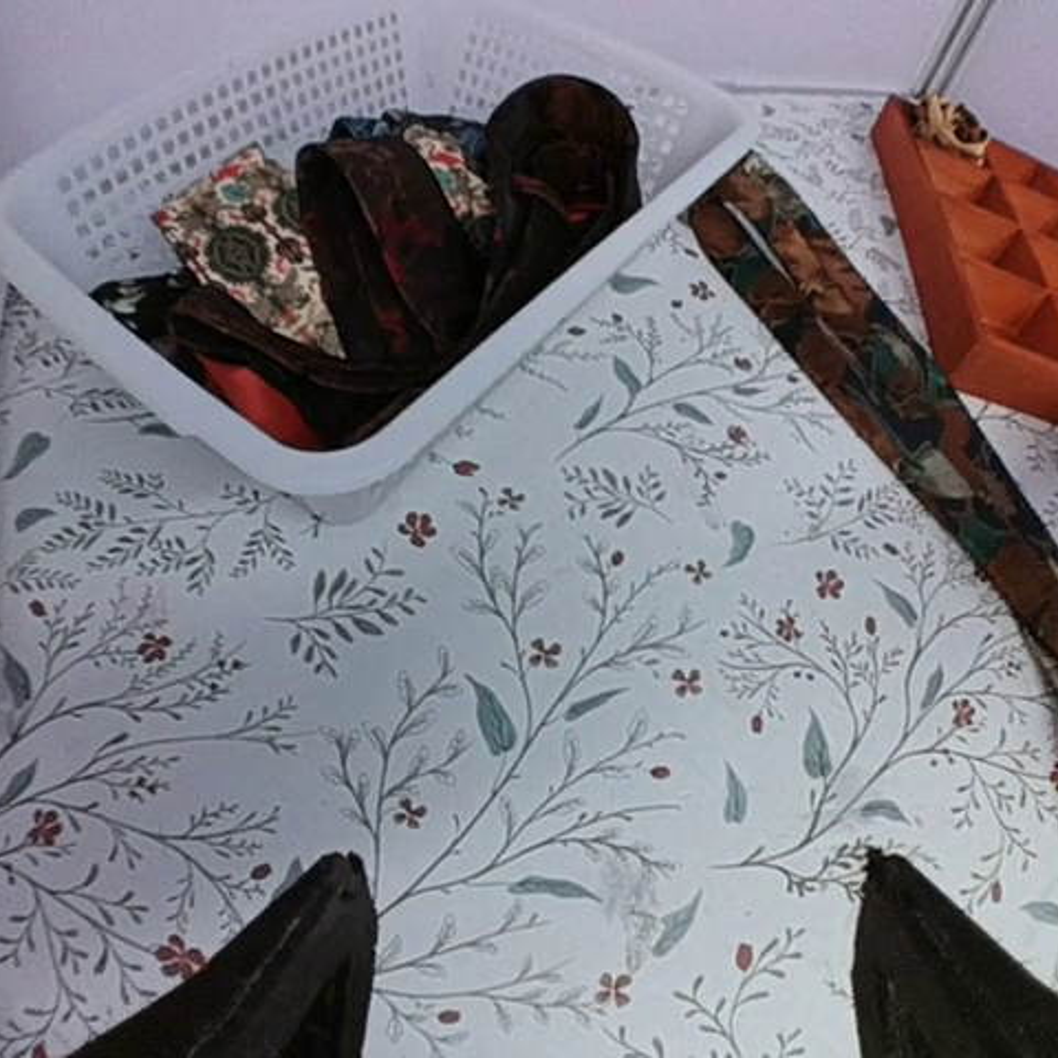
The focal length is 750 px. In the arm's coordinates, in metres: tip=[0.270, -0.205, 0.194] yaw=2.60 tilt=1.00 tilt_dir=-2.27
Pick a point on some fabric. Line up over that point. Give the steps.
Fabric: pixel (232, 225)
Spot straight below the gripper: (492, 911)
Gap right in the image ≈ -0.159 m
Gap up in the image ≈ 0.285 m
Image right, in the arm's axes = (cos(yaw), sin(yaw)) = (cos(2.60), sin(2.60)) = (-0.857, 0.516)
Image up, in the arm's axes = (-sin(yaw), cos(yaw)) = (-0.516, -0.857)
Move = gap right × image right + gap up × image up = -0.159 × (-0.857, 0.516) + 0.285 × (-0.516, -0.857) = (-0.011, -0.326) m
Goal = tip + move = (0.270, -0.205) + (-0.011, -0.326) = (0.259, -0.531) m
Distance to move = √((-0.011)² + (-0.326)²) = 0.326 m
Lined up before moving (within 0.02 m)? 0.326 ≥ 0.02, so no
